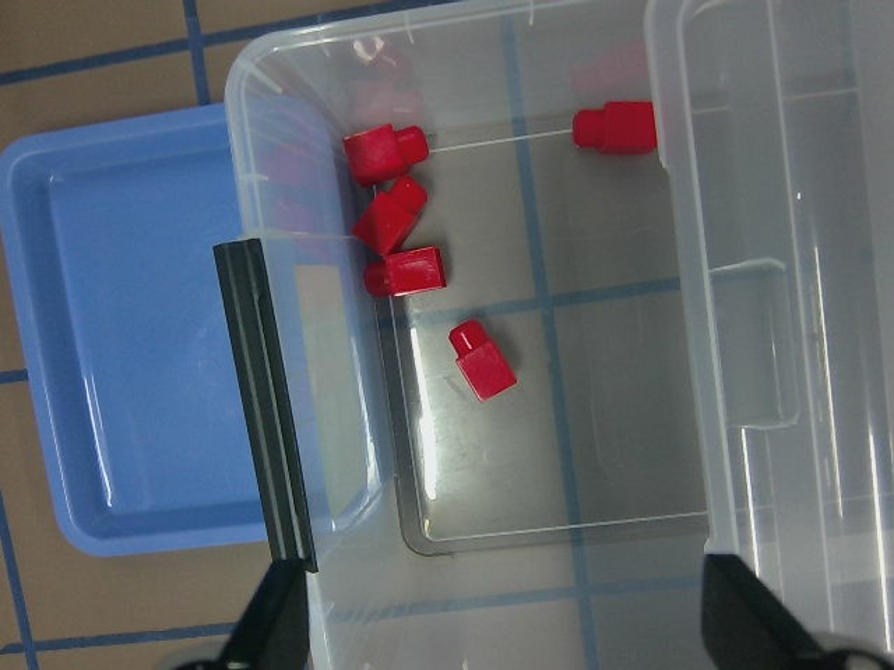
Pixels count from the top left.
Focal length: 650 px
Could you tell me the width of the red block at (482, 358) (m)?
The true width of the red block at (482, 358) is 0.032 m.
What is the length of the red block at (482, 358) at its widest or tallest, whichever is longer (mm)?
The estimate for the length of the red block at (482, 358) is 57 mm.
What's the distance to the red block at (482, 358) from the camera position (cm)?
The depth of the red block at (482, 358) is 47.0 cm.
